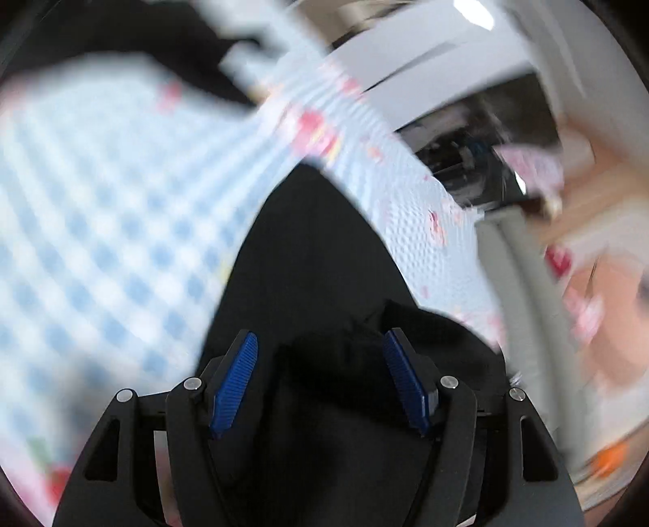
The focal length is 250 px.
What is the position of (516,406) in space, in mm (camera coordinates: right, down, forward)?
(65, 46, 55)

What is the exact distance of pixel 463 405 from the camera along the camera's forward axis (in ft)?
0.20

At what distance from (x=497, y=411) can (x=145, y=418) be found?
117mm

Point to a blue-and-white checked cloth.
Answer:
(101, 211)

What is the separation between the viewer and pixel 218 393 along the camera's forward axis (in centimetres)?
7.2

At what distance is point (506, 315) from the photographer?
3.053 ft

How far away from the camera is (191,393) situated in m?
0.07

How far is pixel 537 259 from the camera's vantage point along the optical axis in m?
1.01

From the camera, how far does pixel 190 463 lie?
0.04m

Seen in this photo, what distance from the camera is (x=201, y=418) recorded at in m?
0.06

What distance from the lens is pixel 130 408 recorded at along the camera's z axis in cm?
5.3

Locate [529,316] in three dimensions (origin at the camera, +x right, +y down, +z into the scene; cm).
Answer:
(99.1, 23.0, 87.1)
